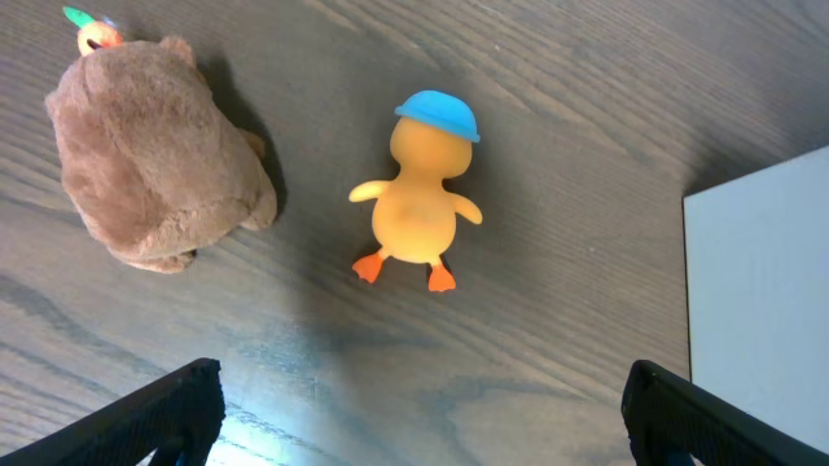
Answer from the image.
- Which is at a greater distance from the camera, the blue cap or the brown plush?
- The blue cap.
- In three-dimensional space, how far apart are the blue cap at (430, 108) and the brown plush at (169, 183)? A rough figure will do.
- 139 millimetres.
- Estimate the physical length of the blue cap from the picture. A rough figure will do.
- 42 millimetres.
